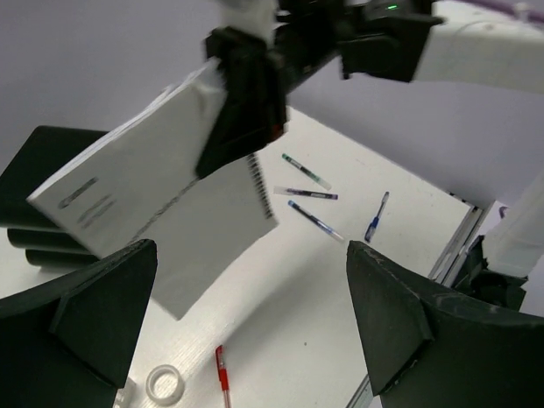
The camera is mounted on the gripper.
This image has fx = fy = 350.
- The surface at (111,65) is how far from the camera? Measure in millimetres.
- approx. 692 mm
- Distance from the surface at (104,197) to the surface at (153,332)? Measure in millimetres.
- approx. 362 mm
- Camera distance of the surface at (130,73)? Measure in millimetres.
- approx. 739 mm
